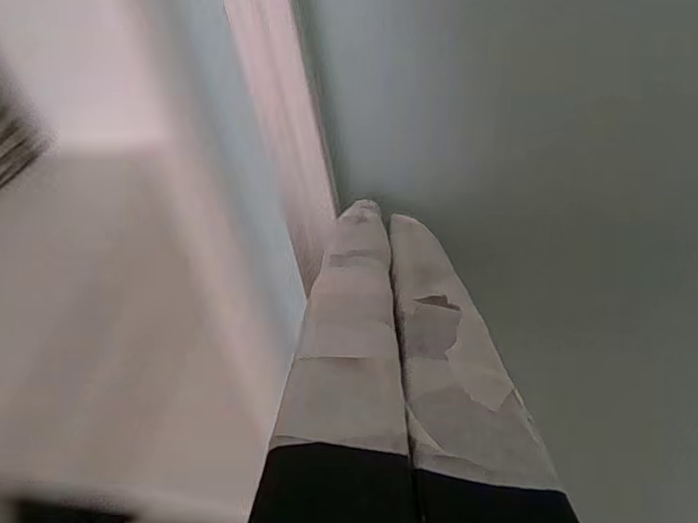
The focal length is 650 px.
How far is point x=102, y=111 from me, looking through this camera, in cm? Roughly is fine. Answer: 82 centimetres.
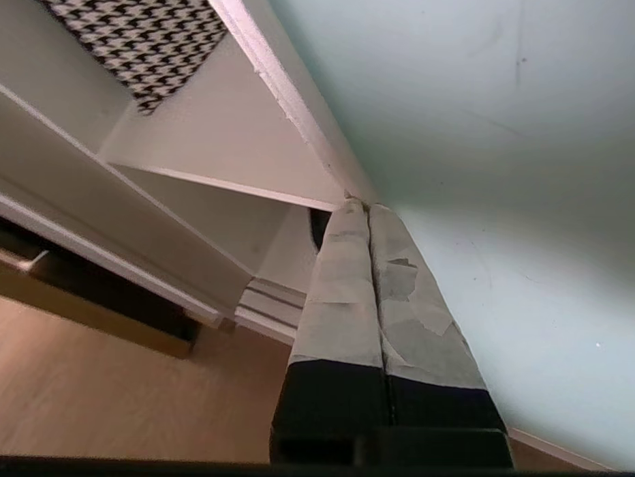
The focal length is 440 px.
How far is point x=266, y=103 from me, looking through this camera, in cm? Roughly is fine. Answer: 51 centimetres.
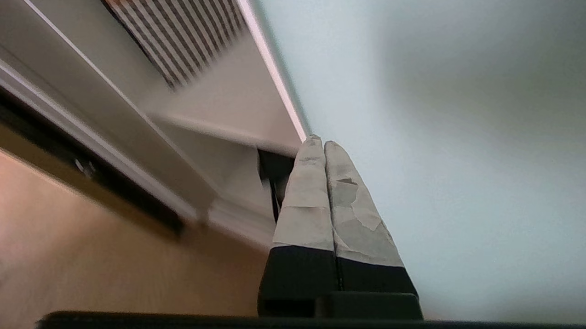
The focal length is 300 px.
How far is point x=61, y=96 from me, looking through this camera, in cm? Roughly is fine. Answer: 61 centimetres.
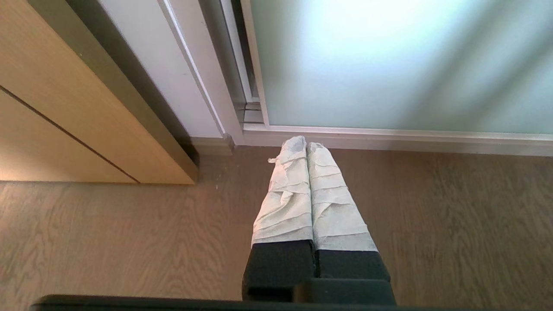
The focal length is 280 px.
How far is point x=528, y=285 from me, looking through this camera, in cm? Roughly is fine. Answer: 62 centimetres.
